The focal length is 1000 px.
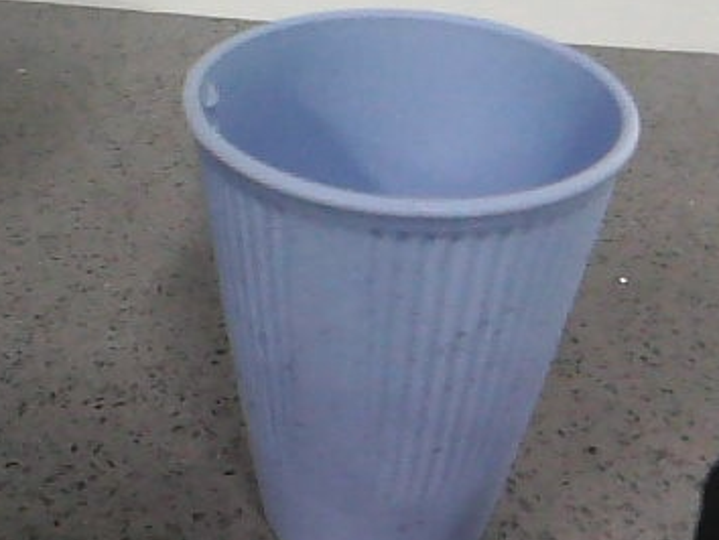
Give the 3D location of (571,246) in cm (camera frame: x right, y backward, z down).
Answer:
(3.5, -16.7, -0.4)

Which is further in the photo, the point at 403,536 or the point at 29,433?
the point at 29,433

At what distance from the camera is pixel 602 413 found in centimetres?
27.2

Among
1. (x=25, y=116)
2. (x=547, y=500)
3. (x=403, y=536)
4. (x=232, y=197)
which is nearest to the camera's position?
(x=232, y=197)

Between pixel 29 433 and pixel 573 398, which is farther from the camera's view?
pixel 573 398

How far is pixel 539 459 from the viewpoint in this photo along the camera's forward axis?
0.256 meters

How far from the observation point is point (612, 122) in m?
0.178

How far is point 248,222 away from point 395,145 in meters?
0.064

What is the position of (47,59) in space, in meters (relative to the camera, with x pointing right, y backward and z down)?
(-0.135, -0.431, -0.091)

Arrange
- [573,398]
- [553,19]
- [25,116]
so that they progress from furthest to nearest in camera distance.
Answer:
[553,19]
[25,116]
[573,398]

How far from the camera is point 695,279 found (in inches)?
12.90

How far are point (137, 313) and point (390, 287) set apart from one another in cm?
15.7

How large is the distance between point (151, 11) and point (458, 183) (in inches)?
12.30

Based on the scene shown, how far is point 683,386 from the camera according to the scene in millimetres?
284

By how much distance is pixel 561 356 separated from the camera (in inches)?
11.40

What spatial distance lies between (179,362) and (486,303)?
136 millimetres

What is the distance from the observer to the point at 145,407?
0.263 meters

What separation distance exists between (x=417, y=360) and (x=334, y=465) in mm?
31

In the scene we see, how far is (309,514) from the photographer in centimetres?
20.3

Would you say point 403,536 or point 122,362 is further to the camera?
point 122,362

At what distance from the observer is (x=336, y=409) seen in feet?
0.567

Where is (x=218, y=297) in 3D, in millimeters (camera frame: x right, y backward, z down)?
(-43, -304, 8)

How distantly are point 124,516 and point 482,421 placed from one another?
9.4cm
